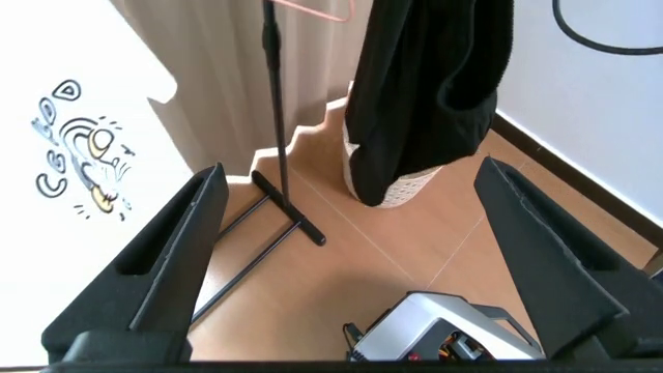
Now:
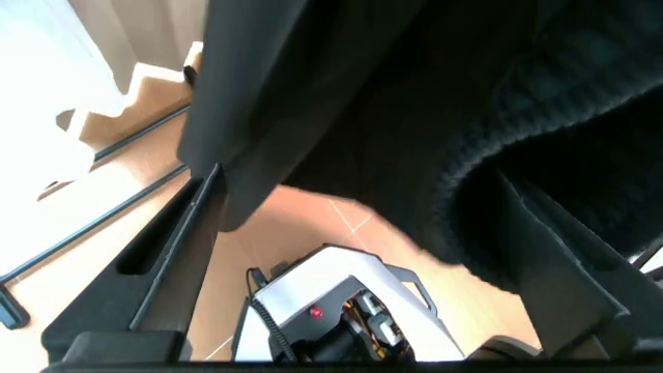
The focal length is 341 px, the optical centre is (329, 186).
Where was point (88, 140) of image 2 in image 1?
hidden
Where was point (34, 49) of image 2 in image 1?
[175, 175]
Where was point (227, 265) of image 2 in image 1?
[323, 328]
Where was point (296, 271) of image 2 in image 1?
[387, 320]
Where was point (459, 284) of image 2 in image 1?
hidden
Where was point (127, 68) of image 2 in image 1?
hidden
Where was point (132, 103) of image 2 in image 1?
hidden
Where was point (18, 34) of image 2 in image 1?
[167, 168]
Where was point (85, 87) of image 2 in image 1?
hidden
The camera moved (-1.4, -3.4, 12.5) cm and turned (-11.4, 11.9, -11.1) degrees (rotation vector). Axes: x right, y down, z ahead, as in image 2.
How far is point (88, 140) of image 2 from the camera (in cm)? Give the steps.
Same point in image 1: hidden, so can't triangulate
Depth by eye: about 100.6 cm
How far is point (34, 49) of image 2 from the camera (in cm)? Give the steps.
Same point in image 1: (175, 175)
Lens distortion: small
Corrected for the turn = (175, 175) rotated by (11.4, -11.9, 11.1) degrees = (85, 57)
Disparity in x = 85 - 34 = 51 px
Pixels from centre = 85 - 329 = -244 px
Depth = (focal length * move right - pixels from centre * move ahead) / disparity = (341 * (-1.4) - (-244) * 12.5) / 51 = (-477.4 - (-3050)) / 51 = 2572.6 / 51 = 50.4 cm
